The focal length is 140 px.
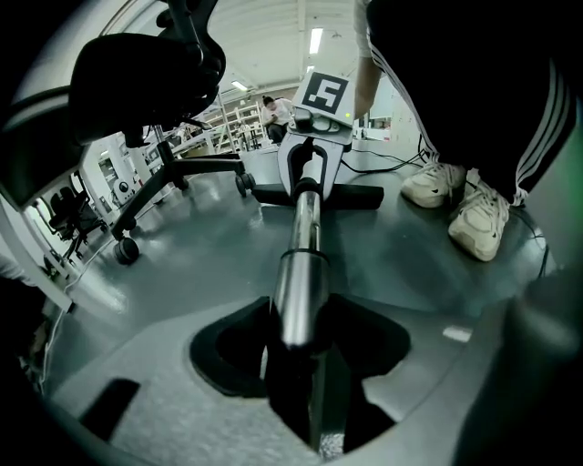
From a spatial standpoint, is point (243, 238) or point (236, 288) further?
point (243, 238)

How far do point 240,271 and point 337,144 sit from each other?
0.245 metres

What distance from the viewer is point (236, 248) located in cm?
21.5

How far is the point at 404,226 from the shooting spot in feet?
0.666

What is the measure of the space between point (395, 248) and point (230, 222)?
12.08 inches

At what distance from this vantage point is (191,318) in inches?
5.14

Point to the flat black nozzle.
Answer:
(320, 196)

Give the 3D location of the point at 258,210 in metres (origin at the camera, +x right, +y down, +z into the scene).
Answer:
(-0.082, -0.046, 0.298)

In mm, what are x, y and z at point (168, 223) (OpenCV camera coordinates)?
(-393, -25, 340)

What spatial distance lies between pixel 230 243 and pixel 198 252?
0.224 feet

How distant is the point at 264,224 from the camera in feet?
0.837

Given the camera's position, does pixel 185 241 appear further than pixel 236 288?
Yes

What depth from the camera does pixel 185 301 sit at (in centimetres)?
14.7

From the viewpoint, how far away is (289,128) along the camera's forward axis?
21.1 centimetres

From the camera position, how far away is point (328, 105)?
0.169 metres

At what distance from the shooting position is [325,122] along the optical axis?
18.7 centimetres

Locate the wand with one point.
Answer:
(296, 264)

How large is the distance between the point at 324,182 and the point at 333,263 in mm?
125
